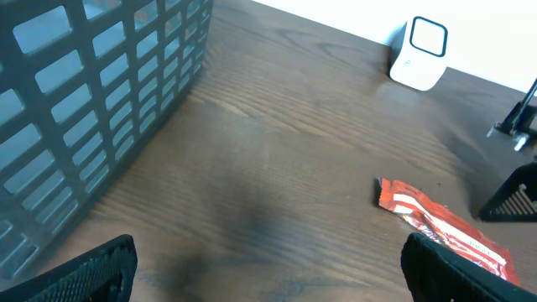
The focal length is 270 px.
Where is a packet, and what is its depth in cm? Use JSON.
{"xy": [404, 200], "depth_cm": 32.4}
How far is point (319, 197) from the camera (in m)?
0.326
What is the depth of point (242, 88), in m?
0.405
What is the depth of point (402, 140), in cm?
42.4
